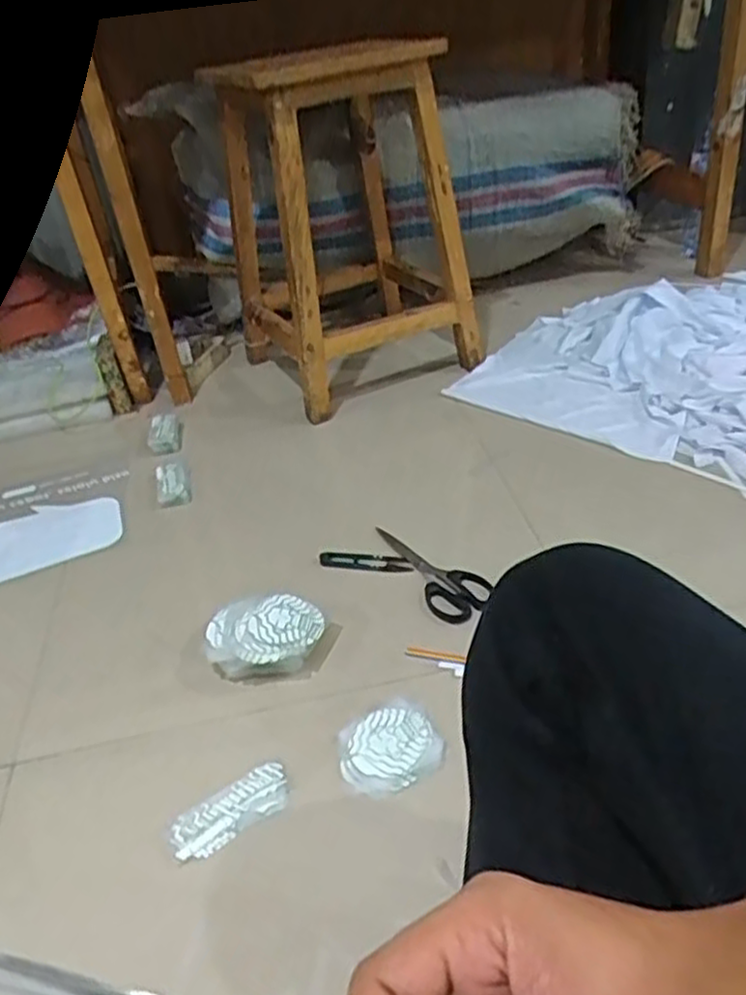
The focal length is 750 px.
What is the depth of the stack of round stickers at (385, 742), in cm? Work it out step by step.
Edge pixels: (342, 778), (431, 720)
Real size: about 9.9 cm
Size in the image = sqrt((431 - 342)^2 + (778 - 720)^2) = 106 px
Depth = focal length * real size / size in the image = 750 * 9.9 / 106 = 70.0 cm
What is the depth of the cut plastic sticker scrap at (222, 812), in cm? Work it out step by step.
Edge pixels: (172, 850), (287, 776)
Real size: about 12.1 cm
Size in the image = sqrt((287 - 172)^2 + (850 - 776)^2) = 137 px
Depth = focal length * real size / size in the image = 750 * 12.1 / 137 = 66.2 cm
